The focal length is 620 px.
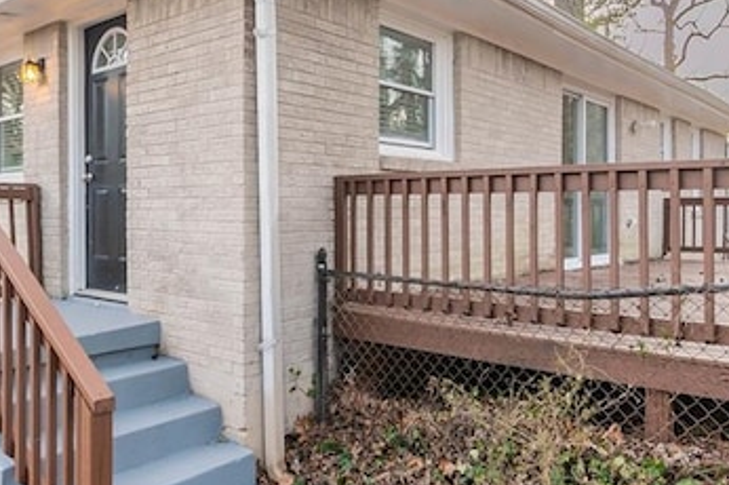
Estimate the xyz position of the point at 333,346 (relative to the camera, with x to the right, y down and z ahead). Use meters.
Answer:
(-0.24, 0.75, 4.61)

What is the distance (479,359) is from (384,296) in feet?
2.48

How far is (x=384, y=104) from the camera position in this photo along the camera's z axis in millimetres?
5359

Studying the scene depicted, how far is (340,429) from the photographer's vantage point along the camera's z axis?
14.4ft

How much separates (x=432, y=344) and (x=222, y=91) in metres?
2.15

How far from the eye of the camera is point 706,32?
17329 millimetres

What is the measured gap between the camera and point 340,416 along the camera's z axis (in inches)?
176

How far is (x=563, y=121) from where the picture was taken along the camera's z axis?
8.24 metres

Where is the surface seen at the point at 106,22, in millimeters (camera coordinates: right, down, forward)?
(-2210, -1884, 4987)

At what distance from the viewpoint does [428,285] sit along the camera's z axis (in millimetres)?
4202

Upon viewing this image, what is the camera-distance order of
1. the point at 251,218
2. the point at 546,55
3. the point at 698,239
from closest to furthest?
the point at 251,218 → the point at 546,55 → the point at 698,239

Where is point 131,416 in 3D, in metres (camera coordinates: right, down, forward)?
(-1.43, 1.06, 3.75)

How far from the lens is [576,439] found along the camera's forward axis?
3519 mm

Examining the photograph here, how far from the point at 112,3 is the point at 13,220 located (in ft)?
7.28

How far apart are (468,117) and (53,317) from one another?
4.54 meters

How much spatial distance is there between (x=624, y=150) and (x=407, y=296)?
660 centimetres

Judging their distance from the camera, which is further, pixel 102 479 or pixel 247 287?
pixel 247 287

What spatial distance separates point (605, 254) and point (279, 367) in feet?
20.1

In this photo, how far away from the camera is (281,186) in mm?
4144

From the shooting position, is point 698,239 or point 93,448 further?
point 698,239

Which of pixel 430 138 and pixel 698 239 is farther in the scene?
pixel 698 239

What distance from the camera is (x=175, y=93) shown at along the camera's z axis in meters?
4.19

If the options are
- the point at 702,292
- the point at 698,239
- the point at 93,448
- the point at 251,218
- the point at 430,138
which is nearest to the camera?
the point at 93,448
